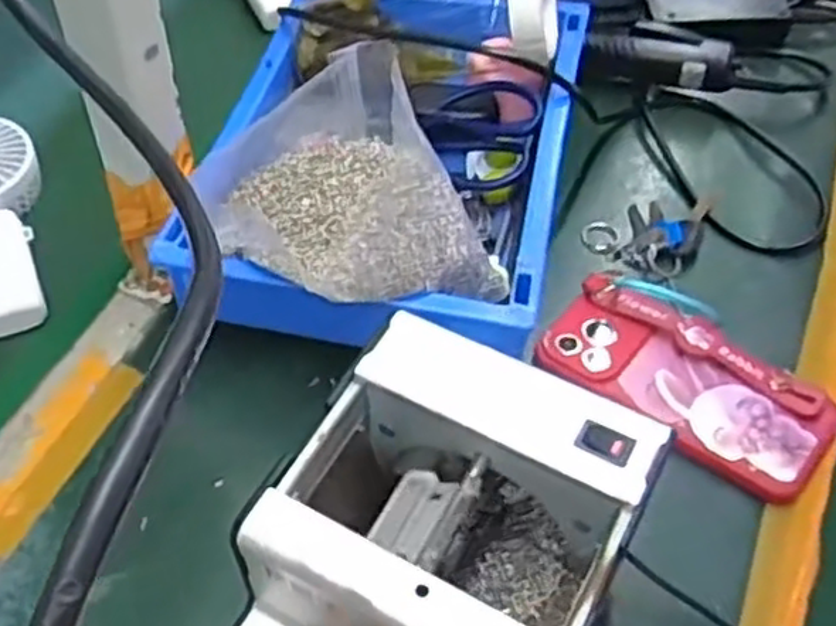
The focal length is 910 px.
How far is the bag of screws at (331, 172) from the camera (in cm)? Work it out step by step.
Opposite edges: (365, 41), (491, 302)
True span ≈ 15.9 cm
Span in pixels = √((491 − 365)² + (302 − 41)²) = 290 px
Depth = focal length × true span ÷ span in pixels = 910 × 15.9 ÷ 290 = 49.9 cm
